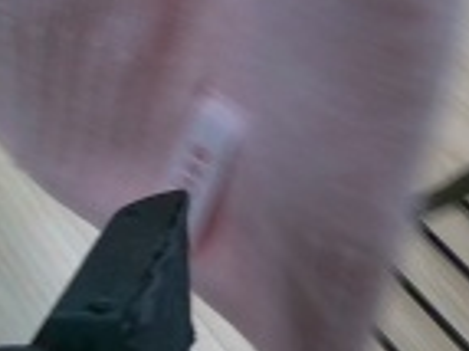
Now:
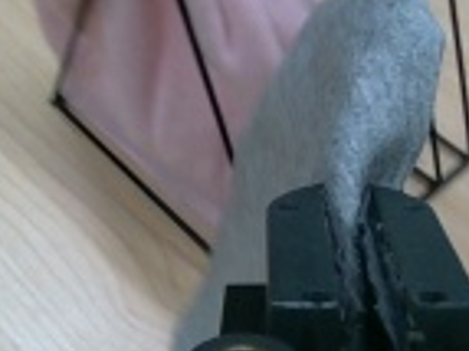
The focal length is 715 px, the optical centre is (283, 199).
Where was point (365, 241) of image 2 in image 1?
on the gripper
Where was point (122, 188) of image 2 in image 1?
out of view
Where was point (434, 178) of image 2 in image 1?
out of view
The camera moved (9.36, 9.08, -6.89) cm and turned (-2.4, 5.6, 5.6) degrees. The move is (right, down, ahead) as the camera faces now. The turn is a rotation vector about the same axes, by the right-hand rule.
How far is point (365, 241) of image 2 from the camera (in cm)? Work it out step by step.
Same point in image 1: it moves with the camera, so can't triangulate
Depth by eye ≈ 10.0 cm
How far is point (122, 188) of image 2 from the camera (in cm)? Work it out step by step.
Same point in image 1: out of view, so can't triangulate
Depth by eye ≈ 38.1 cm
